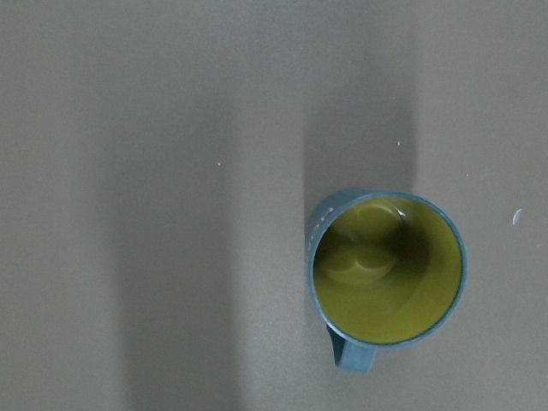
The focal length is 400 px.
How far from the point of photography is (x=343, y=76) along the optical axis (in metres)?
0.291

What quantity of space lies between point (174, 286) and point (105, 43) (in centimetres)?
19.1

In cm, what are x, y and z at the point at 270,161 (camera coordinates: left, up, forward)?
(0.4, 3.2, 29.9)

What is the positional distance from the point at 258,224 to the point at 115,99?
143 millimetres

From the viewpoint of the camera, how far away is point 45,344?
0.319 m

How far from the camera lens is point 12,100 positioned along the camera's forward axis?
0.300m

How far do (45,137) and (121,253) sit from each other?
0.345 ft

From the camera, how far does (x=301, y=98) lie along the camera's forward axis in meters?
0.293

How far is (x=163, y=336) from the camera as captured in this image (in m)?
0.315

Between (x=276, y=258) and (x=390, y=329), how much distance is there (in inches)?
4.18

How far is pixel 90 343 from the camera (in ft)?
1.041

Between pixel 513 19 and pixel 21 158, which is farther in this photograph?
pixel 21 158

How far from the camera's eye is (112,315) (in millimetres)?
315

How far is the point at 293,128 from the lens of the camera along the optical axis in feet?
0.971

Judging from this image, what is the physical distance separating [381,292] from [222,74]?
19.6 centimetres

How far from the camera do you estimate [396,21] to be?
11.26 inches

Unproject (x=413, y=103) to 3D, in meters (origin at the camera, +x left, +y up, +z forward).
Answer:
(-0.102, 0.074, 0.291)

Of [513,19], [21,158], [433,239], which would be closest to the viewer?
[433,239]

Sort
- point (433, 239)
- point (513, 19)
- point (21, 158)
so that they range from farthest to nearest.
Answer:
point (21, 158)
point (513, 19)
point (433, 239)

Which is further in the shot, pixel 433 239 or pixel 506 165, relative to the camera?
pixel 506 165

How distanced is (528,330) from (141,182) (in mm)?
320

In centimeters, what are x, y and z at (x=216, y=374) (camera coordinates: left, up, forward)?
(4.7, -13.6, 31.6)

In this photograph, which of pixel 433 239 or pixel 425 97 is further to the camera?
pixel 425 97
